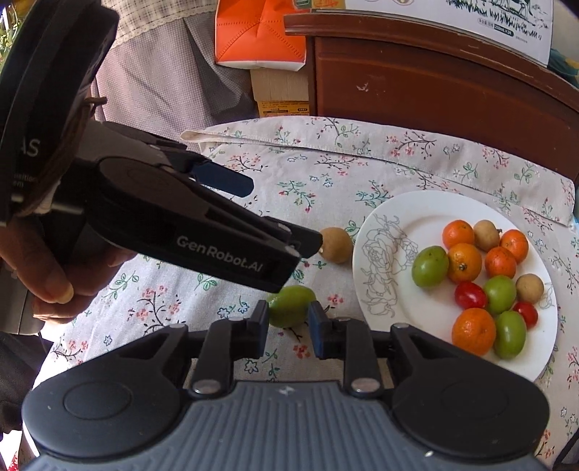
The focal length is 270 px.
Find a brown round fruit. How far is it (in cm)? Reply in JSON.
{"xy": [336, 249], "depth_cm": 20.1}
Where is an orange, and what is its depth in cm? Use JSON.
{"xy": [473, 329], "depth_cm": 13.4}
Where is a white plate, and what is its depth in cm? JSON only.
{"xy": [409, 223], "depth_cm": 22.5}
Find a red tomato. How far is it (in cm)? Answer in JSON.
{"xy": [469, 295], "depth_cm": 15.9}
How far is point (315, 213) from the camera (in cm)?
25.4
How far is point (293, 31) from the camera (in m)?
0.252
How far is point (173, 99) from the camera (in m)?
0.429
